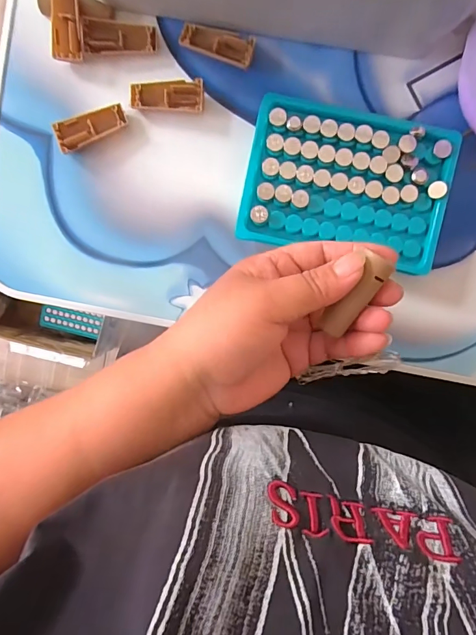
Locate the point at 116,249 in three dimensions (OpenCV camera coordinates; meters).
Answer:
(-0.088, -0.049, 0.295)

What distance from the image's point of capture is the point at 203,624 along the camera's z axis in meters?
0.137

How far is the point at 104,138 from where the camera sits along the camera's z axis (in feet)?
0.949

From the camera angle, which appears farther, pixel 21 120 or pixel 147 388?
pixel 21 120

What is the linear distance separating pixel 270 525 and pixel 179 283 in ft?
0.578

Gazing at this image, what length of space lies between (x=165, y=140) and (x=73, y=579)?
262 mm

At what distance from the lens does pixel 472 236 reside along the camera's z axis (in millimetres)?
290

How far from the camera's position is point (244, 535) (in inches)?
6.40

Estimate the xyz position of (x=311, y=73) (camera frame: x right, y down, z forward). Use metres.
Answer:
(0.051, -0.170, 0.286)

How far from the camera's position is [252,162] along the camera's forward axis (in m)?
0.274

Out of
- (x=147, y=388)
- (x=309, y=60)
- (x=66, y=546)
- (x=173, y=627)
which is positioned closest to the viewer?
(x=173, y=627)

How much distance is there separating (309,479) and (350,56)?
0.277 m

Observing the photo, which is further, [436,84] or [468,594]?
[436,84]

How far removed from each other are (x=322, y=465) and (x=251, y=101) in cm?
24.2

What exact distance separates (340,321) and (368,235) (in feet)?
0.275

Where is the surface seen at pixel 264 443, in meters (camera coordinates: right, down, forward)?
(0.014, 0.066, 0.214)

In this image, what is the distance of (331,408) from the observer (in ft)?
1.022

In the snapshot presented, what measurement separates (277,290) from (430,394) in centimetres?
18.4

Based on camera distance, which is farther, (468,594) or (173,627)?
(468,594)

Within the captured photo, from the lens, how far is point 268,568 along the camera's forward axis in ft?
0.521

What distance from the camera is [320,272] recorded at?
8.36 inches

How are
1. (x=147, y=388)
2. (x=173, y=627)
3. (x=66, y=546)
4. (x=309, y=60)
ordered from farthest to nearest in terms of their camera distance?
(x=309, y=60), (x=147, y=388), (x=66, y=546), (x=173, y=627)

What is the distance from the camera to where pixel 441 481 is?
8.53 inches
